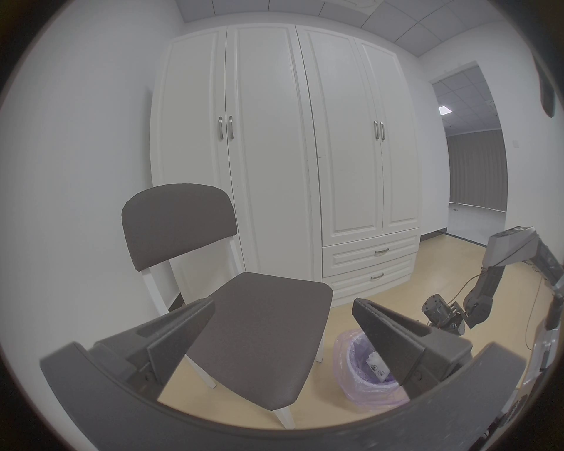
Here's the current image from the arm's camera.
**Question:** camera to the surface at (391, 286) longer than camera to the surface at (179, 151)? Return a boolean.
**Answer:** True

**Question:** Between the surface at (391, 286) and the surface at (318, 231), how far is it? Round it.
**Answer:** 78 cm

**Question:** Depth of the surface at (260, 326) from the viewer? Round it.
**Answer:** 32 cm

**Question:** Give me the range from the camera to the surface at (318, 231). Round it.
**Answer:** 74 cm

